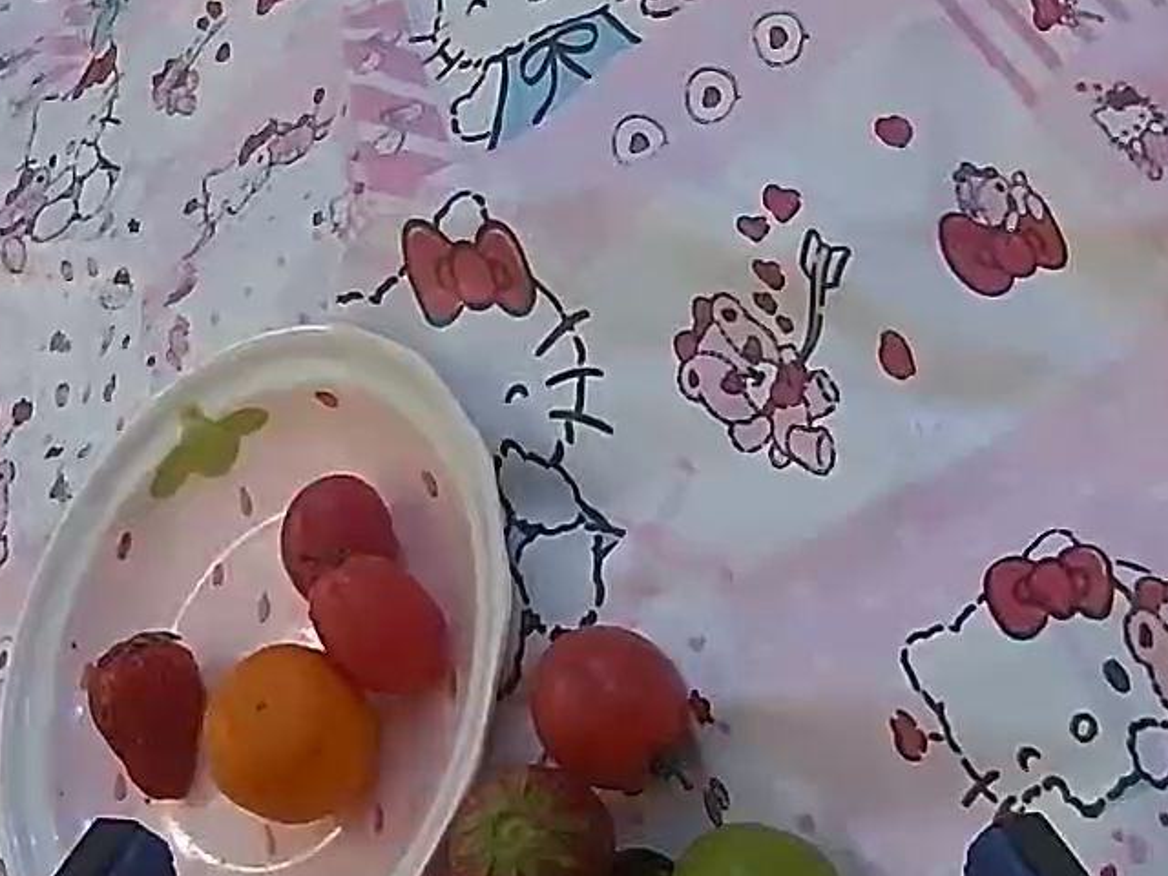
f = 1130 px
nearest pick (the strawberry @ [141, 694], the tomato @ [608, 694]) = The tomato.
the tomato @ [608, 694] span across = 31 millimetres.
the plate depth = 349 millimetres.
